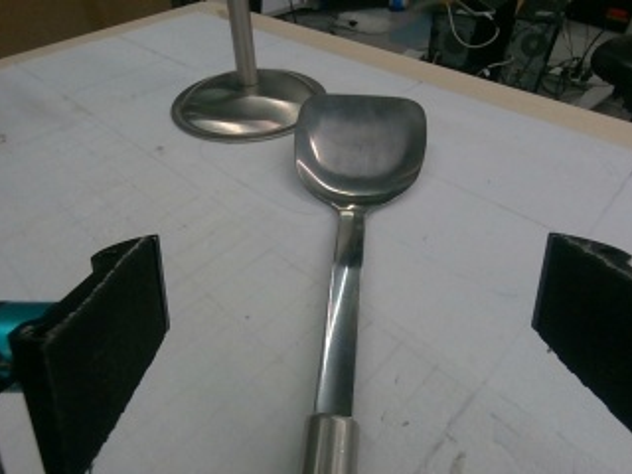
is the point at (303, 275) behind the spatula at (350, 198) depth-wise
No.

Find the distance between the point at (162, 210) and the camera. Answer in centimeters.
29.4

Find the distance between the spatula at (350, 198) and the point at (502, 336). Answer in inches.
4.9

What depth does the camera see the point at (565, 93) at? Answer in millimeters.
1744

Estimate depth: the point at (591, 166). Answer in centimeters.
31.9

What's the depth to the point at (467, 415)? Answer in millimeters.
187

